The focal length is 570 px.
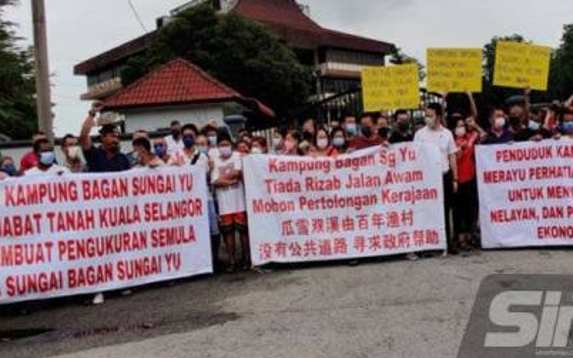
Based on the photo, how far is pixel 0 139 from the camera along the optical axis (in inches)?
497

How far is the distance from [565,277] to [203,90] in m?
15.7

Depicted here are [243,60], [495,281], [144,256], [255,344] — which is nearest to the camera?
[255,344]

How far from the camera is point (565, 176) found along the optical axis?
6914mm

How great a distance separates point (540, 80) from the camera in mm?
8332

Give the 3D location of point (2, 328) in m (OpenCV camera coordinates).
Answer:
(-2.65, 1.40, 5.50)

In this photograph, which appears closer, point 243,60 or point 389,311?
point 389,311

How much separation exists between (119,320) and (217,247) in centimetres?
208

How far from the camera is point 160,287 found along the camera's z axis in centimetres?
659

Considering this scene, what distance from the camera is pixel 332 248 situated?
6884mm

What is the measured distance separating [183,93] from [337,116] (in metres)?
5.84

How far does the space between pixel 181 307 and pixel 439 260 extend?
9.79 ft

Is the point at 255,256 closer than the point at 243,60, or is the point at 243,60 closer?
the point at 255,256

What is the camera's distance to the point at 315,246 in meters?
6.90

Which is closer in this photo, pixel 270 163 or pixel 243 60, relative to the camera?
pixel 270 163

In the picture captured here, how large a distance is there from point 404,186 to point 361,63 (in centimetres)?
4993

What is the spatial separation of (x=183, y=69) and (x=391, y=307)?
57.5 ft

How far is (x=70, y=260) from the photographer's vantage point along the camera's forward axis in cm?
609

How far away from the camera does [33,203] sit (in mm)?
6009

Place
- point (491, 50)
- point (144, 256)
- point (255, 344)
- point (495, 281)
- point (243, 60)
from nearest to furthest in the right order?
point (255, 344) → point (495, 281) → point (144, 256) → point (243, 60) → point (491, 50)

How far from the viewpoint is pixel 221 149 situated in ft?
23.3

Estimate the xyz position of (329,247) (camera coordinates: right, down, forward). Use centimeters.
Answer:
(53, 83, 689)

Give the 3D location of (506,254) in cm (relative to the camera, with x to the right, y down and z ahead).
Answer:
(262, 90, 669)
